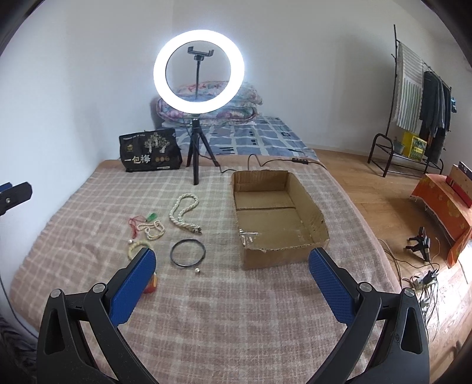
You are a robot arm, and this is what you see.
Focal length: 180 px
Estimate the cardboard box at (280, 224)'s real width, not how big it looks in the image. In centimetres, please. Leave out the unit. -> 18.4
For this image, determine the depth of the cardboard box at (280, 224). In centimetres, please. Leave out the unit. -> 39.6
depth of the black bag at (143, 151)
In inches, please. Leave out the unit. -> 23.0
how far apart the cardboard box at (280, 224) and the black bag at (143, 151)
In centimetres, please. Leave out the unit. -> 51.9
